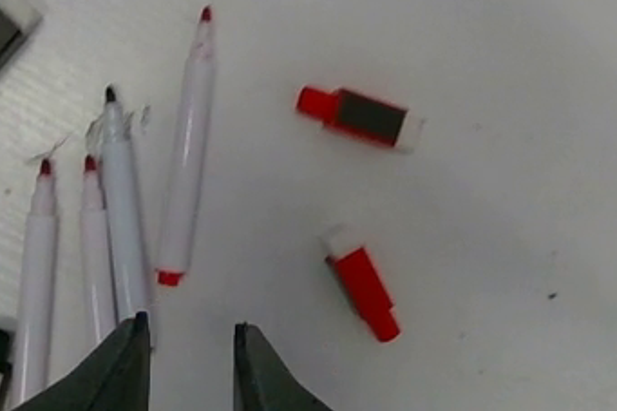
Query: Which of the white-barrelled pen at pixel (x=96, y=230) or the red cap at pixel (x=321, y=104) does not have the other one to its left, from the camera's view?
Result: the white-barrelled pen
Query: If a box is put right beside the white-barrelled pen at pixel (x=96, y=230) on its right-hand side in the picture, is it horizontally closer to the red cap at pixel (x=321, y=104) than the white-barrelled pen at pixel (x=96, y=230) is?
Result: yes
Query: Reading the photo as a north-up map, which of the red cap at pixel (x=321, y=104) or the white-barrelled pen at pixel (x=96, y=230) would you reach first when walking in from its southern edge?
Result: the white-barrelled pen
